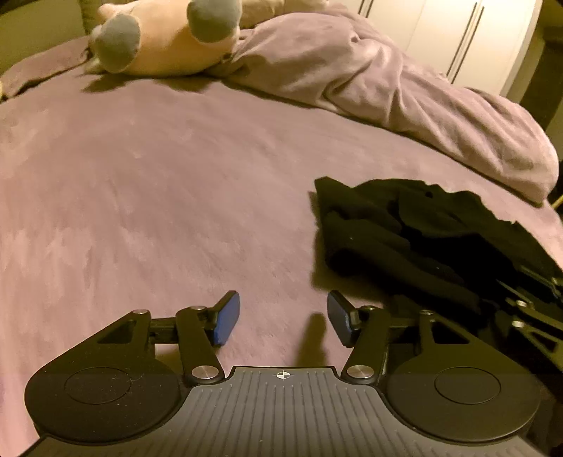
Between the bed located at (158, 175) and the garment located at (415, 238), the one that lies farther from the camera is the bed.
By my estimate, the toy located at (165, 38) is 346 millimeters from the camera.
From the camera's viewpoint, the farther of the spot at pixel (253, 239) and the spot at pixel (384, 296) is the spot at pixel (253, 239).
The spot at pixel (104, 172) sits 222 millimeters from the camera.
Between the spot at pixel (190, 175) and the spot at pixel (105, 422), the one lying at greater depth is the spot at pixel (190, 175).
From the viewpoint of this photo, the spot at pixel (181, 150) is 273 millimeters away.
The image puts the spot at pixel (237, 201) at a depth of 236 millimeters.
